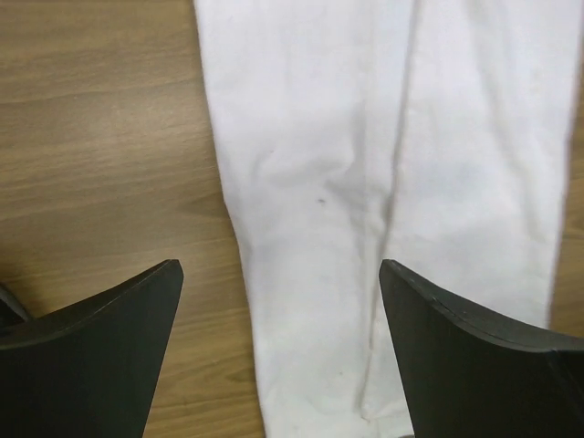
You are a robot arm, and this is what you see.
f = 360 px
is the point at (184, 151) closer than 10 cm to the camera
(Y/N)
N
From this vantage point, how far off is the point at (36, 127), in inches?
8.5 in or so.
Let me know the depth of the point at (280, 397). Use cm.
Somewhere near 28.0 cm.
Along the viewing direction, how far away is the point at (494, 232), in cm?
I'd estimate 27.0 cm.
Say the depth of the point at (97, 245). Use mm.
Estimated at 238 mm.
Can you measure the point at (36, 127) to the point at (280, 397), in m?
Best guess: 0.253 m.
